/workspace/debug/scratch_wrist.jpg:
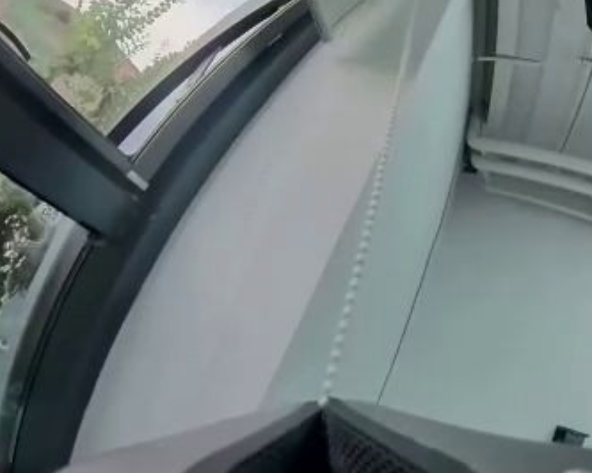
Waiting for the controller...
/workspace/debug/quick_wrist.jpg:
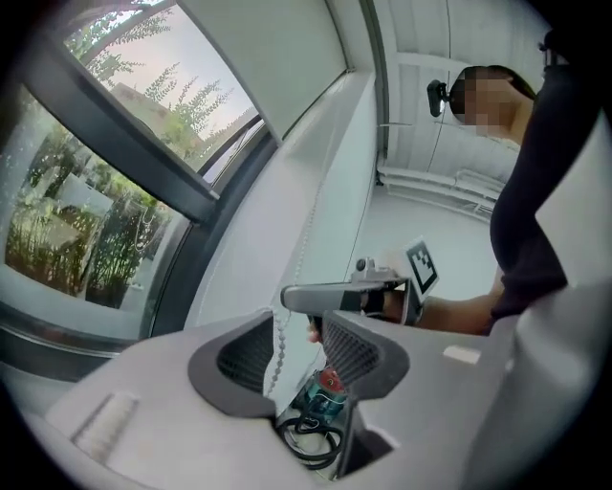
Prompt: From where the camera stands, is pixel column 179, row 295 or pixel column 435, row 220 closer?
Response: pixel column 179, row 295

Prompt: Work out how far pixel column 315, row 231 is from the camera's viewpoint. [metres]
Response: 0.326 meters

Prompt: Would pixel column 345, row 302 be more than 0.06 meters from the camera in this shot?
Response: yes

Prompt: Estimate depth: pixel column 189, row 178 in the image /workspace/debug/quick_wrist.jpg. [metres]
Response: 0.285 meters

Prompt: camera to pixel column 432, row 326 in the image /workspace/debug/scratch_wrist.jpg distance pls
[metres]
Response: 1.421 meters

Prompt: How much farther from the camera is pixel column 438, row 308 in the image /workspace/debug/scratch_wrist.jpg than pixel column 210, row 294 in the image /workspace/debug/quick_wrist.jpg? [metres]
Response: 1.159 meters

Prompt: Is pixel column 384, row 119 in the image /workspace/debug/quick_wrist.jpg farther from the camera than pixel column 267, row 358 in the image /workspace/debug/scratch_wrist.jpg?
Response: yes

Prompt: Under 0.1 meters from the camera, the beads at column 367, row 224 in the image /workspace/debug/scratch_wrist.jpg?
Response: no

